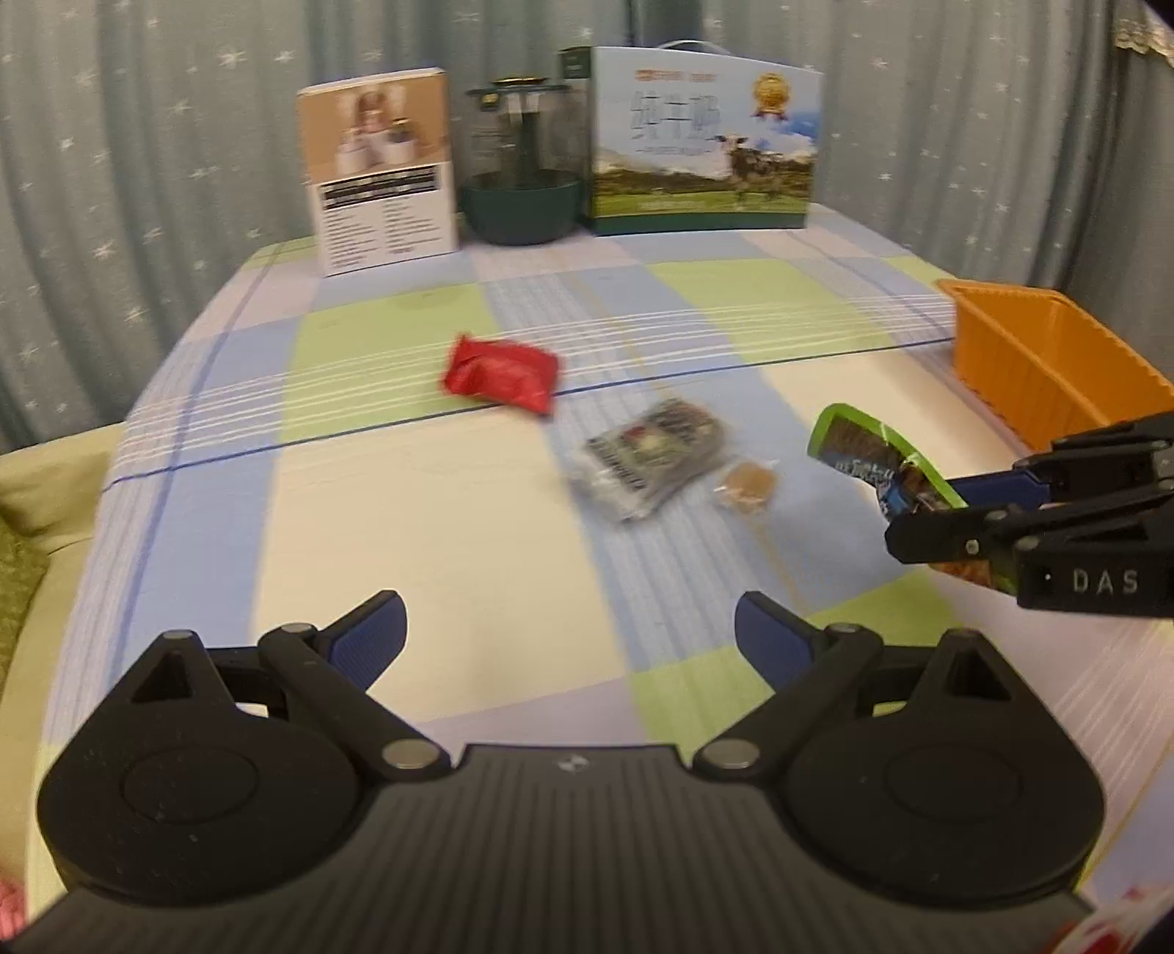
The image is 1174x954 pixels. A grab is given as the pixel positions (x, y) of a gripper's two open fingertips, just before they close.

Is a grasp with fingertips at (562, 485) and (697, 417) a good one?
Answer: Yes

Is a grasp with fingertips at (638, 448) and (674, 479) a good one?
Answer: No

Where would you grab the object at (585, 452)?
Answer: [[632, 412], [732, 489]]

